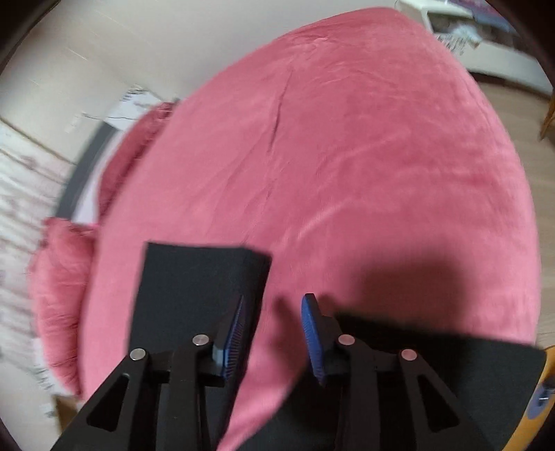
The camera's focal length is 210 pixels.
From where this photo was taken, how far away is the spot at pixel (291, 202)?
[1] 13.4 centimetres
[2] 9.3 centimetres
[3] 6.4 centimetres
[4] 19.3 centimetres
[4]
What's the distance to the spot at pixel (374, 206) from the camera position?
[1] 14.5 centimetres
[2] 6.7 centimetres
[1]
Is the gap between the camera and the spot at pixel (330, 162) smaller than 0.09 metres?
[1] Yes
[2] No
[2]
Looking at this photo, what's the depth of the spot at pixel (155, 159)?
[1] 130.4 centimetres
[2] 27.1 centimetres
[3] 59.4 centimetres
[3]
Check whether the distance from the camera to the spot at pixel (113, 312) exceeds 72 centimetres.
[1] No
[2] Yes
[1]
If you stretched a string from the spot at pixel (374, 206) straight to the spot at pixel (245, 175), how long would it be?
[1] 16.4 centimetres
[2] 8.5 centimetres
[1]
